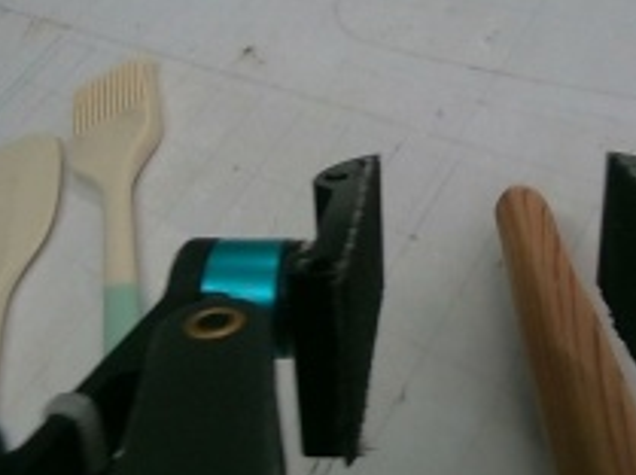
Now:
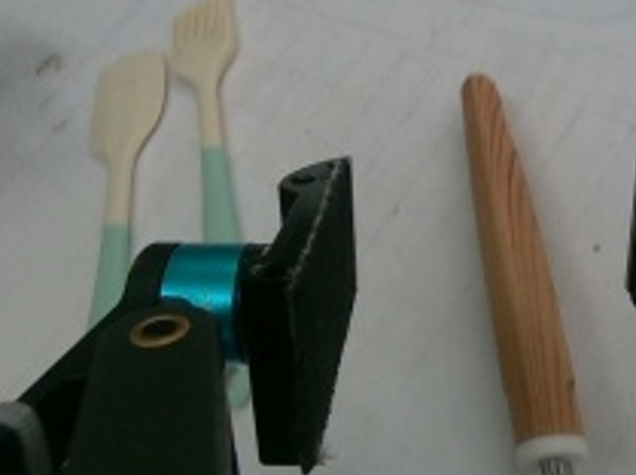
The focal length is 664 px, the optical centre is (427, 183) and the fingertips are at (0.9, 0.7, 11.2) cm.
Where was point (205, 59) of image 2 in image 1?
[116, 149]
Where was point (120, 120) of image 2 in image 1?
out of view
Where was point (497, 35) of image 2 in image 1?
[532, 118]
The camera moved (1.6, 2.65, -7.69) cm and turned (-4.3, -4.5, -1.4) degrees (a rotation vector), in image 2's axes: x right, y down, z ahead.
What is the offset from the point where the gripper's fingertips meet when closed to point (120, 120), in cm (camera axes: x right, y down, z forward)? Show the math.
Match in image 1: out of view, so can't triangulate
Depth by eye ≈ 30.2 cm
Right of the camera = (x - centre x) × depth / focal length = (120 - 427) × 30.2 / 664 = -14.0 cm
Down from the camera = (y - centre y) × depth / focal length = (120 - 183) × 30.2 / 664 = -2.9 cm
From the fingertips = (right, down, depth) - fingertips = (-14.0, -2.9, 30.2) - (0.9, 0.7, 11.2) = (-14.9, -3.6, 19.0) cm
Would closing now pinch that exact spot? no
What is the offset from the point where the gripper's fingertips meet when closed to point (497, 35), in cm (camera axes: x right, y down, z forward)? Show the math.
Match in image 1: (532, 118)
Lens distortion: small
Without the rotation = (532, 118) rotated by (4.3, 4.5, 1.4) degrees = (590, 69)
Shift in x = 590 - 497 = 93 px
Pixels from centre = 590 - 427 = 163 px
Depth = (focal length × move right - pixels from centre × move ahead) / shift = (664 × 1.6 - 163 × (-7.69)) / 93 = (1062.4 - (-1253.47)) / 93 = 2315.87 / 93 = 24.9 cm
Right of the camera = (x - centre x) × depth / focal length = (497 - 427) × 24.9 / 664 = 2.6 cm
Down from the camera = (y - centre y) × depth / focal length = (35 - 183) × 24.9 / 664 = -5.5 cm
From the fingertips = (right, down, depth) - fingertips = (2.6, -5.5, 24.9) - (0.9, 0.7, 11.2) = (1.7, -6.2, 13.7) cm
Would closing now pinch that exact spot? no
